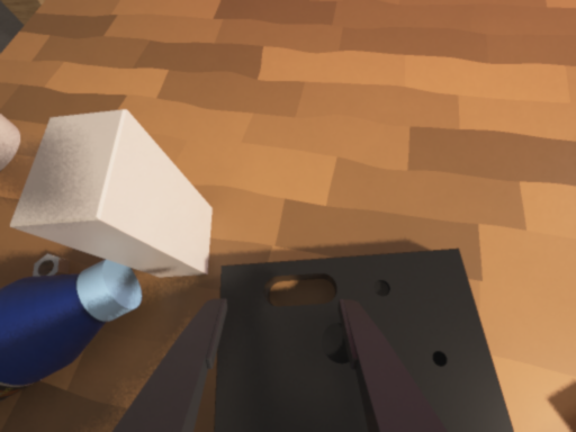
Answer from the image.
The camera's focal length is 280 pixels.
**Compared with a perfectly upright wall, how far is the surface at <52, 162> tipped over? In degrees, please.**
90

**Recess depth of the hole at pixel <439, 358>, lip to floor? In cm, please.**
1.0

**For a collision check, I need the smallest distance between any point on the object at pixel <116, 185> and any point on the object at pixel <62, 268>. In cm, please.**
6.2

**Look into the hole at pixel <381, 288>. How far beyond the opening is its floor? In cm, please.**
0.3

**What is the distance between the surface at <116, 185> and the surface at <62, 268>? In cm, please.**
12.5

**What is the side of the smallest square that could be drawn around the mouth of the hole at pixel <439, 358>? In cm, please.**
0.6

